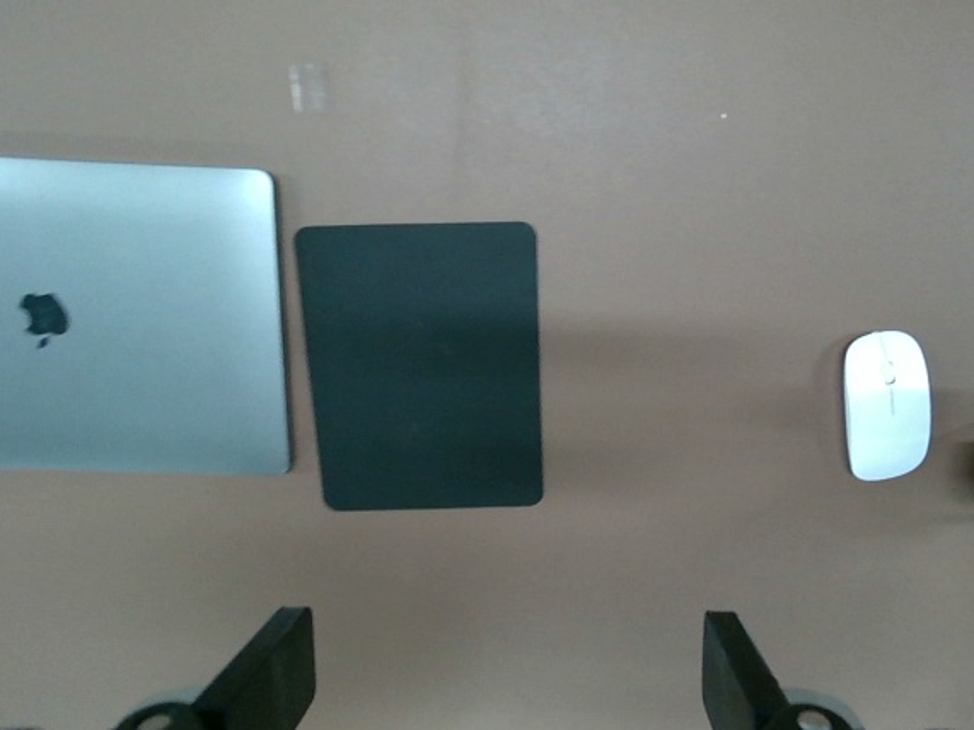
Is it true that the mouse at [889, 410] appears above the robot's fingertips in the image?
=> Yes.
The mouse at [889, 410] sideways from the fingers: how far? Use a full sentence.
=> Seen from the wrist camera, the mouse at [889, 410] is offset from the fingertips by 249 mm right.
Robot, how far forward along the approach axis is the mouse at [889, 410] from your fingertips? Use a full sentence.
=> Only counting the approach direction, the mouse at [889, 410] is forward of the fingertip plane by 302 mm.
